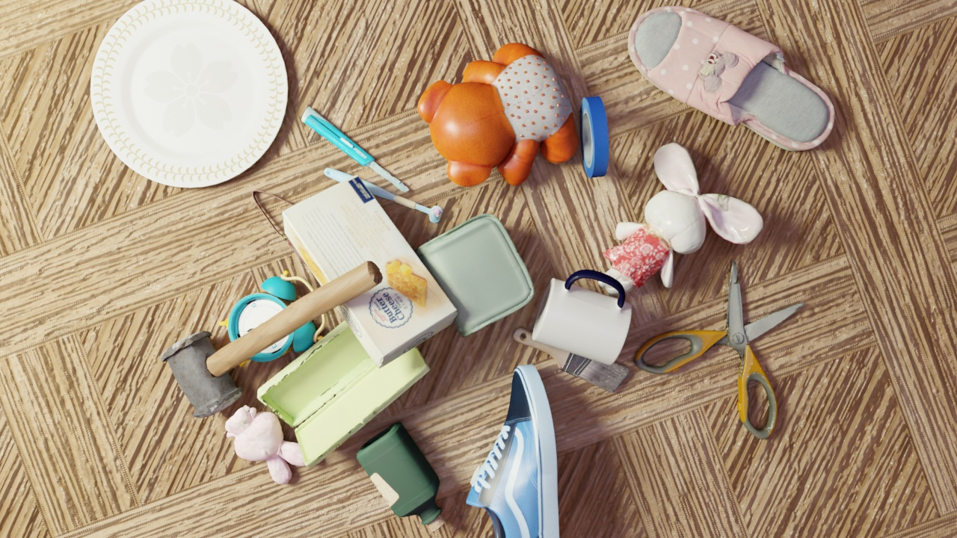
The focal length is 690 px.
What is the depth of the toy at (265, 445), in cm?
84.0
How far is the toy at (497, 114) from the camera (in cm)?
81.9
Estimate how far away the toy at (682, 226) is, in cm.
82.1
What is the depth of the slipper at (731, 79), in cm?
82.9
